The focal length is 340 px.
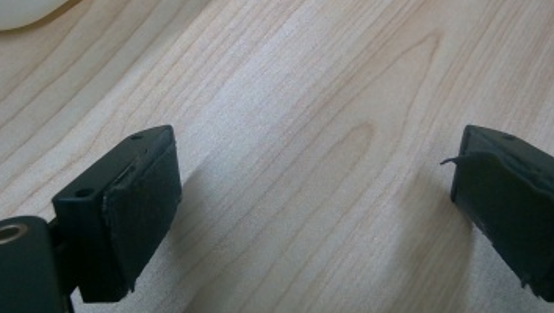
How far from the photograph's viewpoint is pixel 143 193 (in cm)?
7.3

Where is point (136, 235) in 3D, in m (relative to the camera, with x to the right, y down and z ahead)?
(-0.028, 0.016, 0.070)

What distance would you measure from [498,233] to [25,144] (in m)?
0.137

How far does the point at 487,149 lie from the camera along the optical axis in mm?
79

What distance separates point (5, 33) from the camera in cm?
12.9

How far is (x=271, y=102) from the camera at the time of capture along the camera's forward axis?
114 millimetres

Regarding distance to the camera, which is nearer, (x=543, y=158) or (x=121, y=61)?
(x=543, y=158)

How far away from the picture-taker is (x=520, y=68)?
11.6cm

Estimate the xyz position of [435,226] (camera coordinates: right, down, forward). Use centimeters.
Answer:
(4.6, 2.0, 9.6)

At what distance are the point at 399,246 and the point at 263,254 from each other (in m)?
0.038

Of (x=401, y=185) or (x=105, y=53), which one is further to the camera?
(x=105, y=53)

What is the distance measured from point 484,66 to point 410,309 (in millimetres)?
87

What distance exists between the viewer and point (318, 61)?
0.120m

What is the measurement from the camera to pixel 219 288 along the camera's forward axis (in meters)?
0.092

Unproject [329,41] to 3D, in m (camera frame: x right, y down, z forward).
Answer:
(0.019, -0.042, 0.124)

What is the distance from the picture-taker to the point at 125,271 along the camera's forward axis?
0.217ft

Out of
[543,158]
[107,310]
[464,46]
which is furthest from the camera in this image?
[464,46]

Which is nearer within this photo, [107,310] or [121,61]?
[107,310]

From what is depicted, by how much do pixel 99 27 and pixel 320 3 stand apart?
0.278 feet

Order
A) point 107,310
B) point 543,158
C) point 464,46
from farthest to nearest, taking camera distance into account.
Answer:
point 464,46
point 107,310
point 543,158

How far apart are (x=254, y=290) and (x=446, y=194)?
0.062m

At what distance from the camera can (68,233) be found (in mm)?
62
